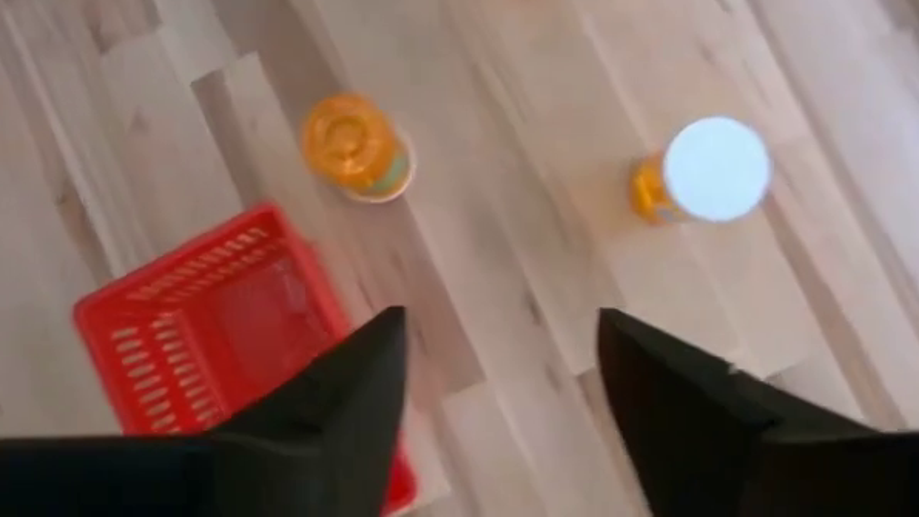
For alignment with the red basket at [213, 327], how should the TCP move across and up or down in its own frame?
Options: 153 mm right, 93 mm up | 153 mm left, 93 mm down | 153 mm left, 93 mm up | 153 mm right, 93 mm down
153 mm left, 93 mm down

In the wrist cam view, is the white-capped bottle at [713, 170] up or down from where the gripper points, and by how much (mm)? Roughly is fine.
9 mm up

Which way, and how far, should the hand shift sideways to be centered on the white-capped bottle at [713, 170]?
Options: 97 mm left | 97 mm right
97 mm right

